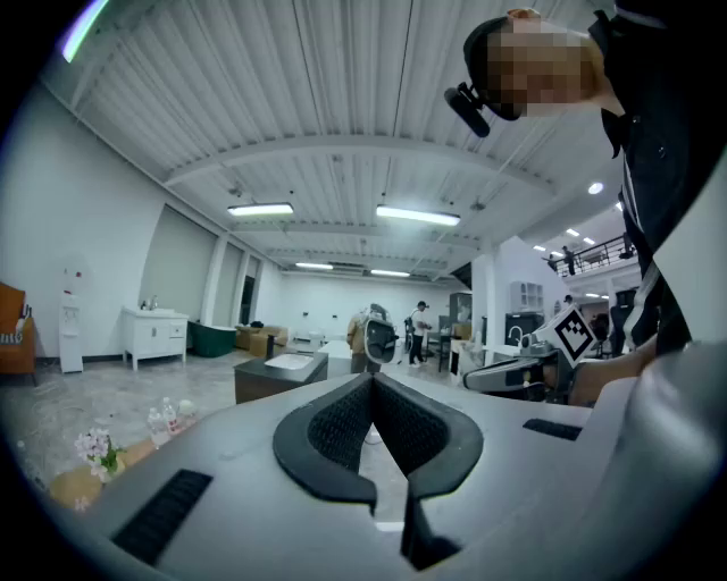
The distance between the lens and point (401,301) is 5.07 m.
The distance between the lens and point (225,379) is 1.92 m.
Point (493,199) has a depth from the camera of 2.00 m.
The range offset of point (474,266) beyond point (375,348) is 2.13 m.
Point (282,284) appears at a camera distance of 5.20 m.
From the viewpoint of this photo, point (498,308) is 2.56 m away.
